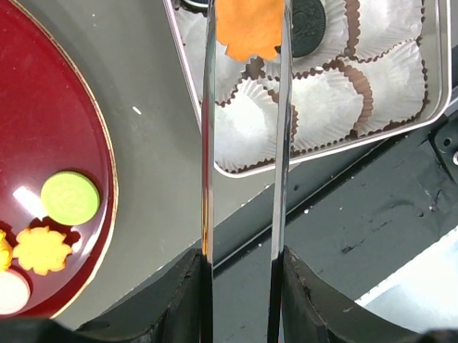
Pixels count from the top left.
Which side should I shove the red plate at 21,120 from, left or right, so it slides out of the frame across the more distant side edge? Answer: left
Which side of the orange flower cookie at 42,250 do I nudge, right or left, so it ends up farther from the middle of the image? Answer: right
